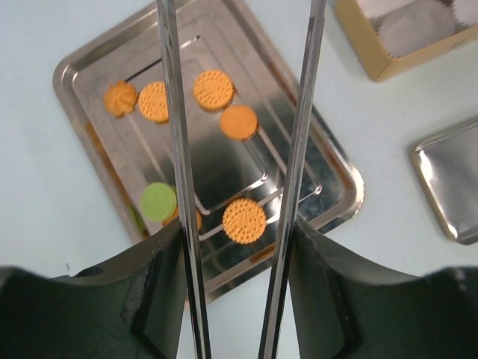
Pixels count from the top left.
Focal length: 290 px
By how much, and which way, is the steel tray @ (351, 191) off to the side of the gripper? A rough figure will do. right: 12 cm
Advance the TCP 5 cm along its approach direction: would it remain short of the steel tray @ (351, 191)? yes
